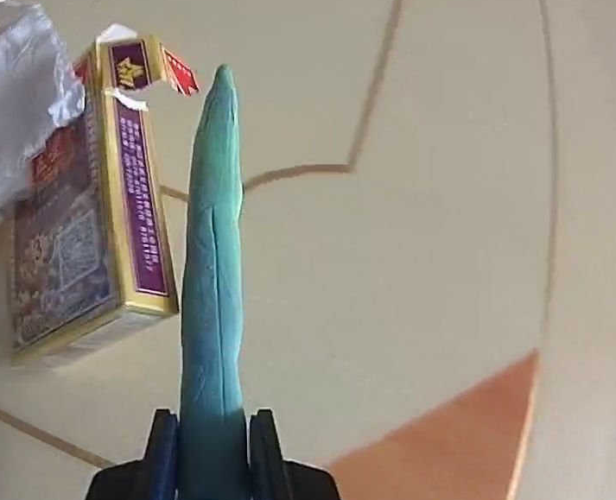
Prompt: Which one is more distant from the lens: the spot at (581, 22) or the spot at (364, 376)?
Response: spot at (581, 22)

Prompt: Verify: the spot at (458, 233) has smaller depth from the camera than the spot at (213, 476). Yes or no?
Response: no

Prompt: Distance of the spot at (73, 331) from the lens? In metres, please. Just the number.
Response: 0.131

Prompt: Could you tell me how far apart the spot at (73, 331) and the spot at (136, 413) really are? In metres, please. Just the number.
Response: 0.043

Prompt: Can you tell how far the spot at (136, 413) is from the camera? In metres, please. Just the number.
Response: 0.159

Prompt: At what distance from the camera does the spot at (89, 404) appear? In metres, please. Just the number.
Response: 0.156

